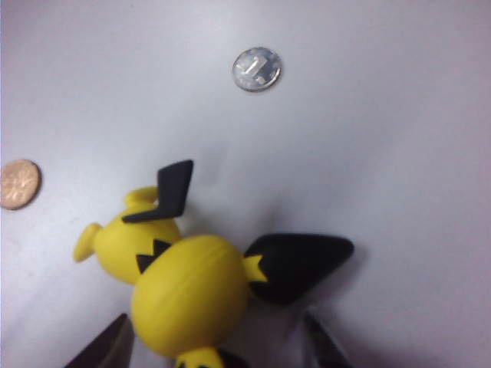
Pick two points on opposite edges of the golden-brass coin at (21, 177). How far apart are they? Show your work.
Actual span ~ 2.0 cm
Edge pixels: (21, 159), (21, 208)
Span in pixels = 208 - 159 = 49 px
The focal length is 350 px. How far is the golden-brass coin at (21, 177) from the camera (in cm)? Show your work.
Depth = focal length * actual span / span in pixels = 350 * 2.0 / 49 = 14.3 cm
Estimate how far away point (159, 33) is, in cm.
14.8
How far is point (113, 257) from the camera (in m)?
0.10
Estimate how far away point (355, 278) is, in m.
0.11
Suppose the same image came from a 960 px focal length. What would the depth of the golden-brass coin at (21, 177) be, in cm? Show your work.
Depth = focal length * actual span / span in pixels = 960 * 2.0 / 49 = 39.2 cm
